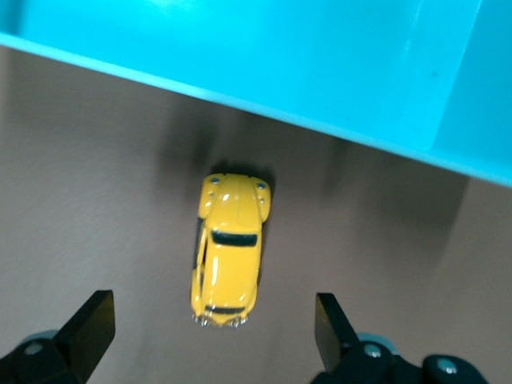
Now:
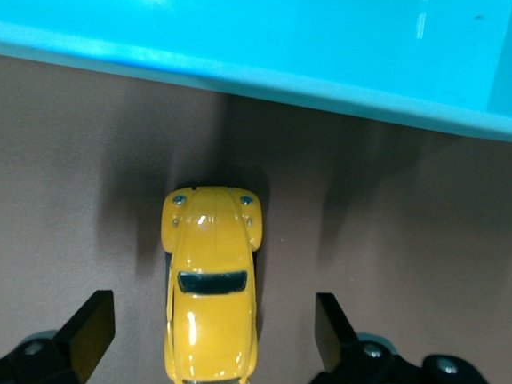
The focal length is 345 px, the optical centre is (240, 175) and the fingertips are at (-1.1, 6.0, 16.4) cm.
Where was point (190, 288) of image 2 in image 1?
[218, 241]
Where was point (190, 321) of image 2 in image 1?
[215, 263]
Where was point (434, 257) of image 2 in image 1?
[388, 242]
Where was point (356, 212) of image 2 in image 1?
[335, 204]
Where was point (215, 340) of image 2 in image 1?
[230, 278]
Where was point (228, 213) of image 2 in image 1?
[248, 194]
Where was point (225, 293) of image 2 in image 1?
[242, 246]
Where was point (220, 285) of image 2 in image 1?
[239, 241]
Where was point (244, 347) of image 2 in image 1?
[248, 287]
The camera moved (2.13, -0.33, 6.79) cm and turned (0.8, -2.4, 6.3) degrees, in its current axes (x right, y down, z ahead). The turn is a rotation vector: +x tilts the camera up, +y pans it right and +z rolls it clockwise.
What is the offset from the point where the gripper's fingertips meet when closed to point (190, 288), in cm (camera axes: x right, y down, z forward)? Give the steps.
Same point in image 1: (218, 241)
Lens distortion: small
Without the rotation = (218, 241) rotated by (-0.8, 2.4, -6.3) degrees = (240, 247)
Shift in x = 240 - 190 = 50 px
Pixels from centre = 240 - 240 = 0 px
Depth = (focal length * move right - pixels from centre * move ahead) / shift = (345 * 2.13 - 0 * 6.79) / 50 = (734.85 - 0) / 50 = 734.85 / 50 = 14.7 cm
Right of the camera = (x - centre x) * depth / focal length = (190 - 240) * 14.7 / 345 = -2.1 cm
Down from the camera = (y - centre y) * depth / focal length = (288 - 175) * 14.7 / 345 = 4.8 cm
From the fingertips = (right, down, depth) - fingertips = (-2.1, 4.8, 14.7) - (-1.1, 6.0, 16.4) = (-1.0, -1.2, -1.7) cm
Between the fingers? maybe
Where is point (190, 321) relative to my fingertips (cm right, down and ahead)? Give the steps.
Same point in image 1: (215, 263)
Lens distortion: small
Without the rotation = (215, 263) rotated by (-0.8, 2.4, -6.3) degrees = (239, 269)
Shift in y = 269 - 321 = -52 px
Pixels from centre = 269 - 175 = 94 px
Depth = (focal length * move down - pixels from centre * move ahead) / shift = (345 * (-0.33) - 94 * 6.79) / (-52) = (-113.85 - 638.26) / (-52) = -752.11 / (-52) = 14.5 cm
Right of the camera = (x - centre x) * depth / focal length = (190 - 240) * 14.5 / 345 = -2.1 cm
Down from the camera = (y - centre y) * depth / focal length = (321 - 175) * 14.5 / 345 = 6.1 cm
From the fingertips = (right, down, depth) - fingertips = (-2.1, 6.1, 14.5) - (-1.1, 6.0, 16.4) = (-1.0, 0.1, -1.9) cm
Between the fingers? yes
